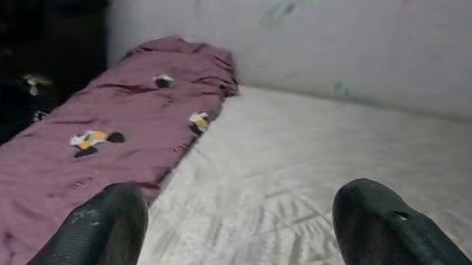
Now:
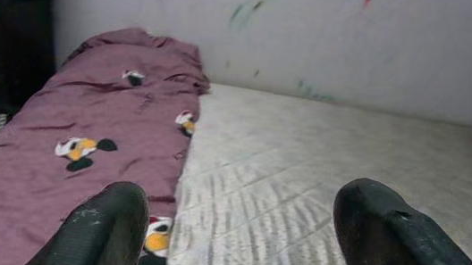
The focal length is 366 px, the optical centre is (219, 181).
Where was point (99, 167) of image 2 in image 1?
[101, 155]
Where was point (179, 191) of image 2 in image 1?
[167, 180]
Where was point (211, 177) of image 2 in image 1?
[204, 170]
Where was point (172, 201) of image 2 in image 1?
[155, 187]
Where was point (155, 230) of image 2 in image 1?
hidden
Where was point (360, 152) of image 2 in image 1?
[382, 154]
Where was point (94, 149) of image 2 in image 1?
[102, 140]
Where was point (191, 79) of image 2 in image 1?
[218, 82]
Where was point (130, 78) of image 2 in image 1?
[158, 80]
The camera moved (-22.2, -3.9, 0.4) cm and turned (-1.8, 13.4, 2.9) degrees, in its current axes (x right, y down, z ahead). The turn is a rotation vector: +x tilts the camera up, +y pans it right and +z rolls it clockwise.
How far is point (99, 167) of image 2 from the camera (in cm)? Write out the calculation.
Match in image 1: (101, 155)
Lens distortion: small
Without the rotation = (101, 155) rotated by (1.8, -13.4, -2.9) degrees = (-5, 149)
Parallax in x = -5 - 99 = -104 px
Pixels from centre = -5 - 219 = -224 px
Depth = (focal length × move right - pixels from centre × move ahead) / parallax = (366 × (-22.2) - (-224) × 0.4) / (-104) = (-8125.2 - (-89.6)) / (-104) = -8035.6 / (-104) = 77.3 cm
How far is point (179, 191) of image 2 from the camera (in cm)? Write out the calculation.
Match in image 1: (167, 180)
Lens distortion: small
Without the rotation = (167, 180) rotated by (1.8, -13.4, -2.9) degrees = (75, 173)
Parallax in x = 75 - 179 = -104 px
Pixels from centre = 75 - 219 = -144 px
Depth = (focal length × move right - pixels from centre × move ahead) / parallax = (366 × (-22.2) - (-144) × 0.4) / (-104) = (-8125.2 - (-57.6)) / (-104) = -8067.6 / (-104) = 77.6 cm
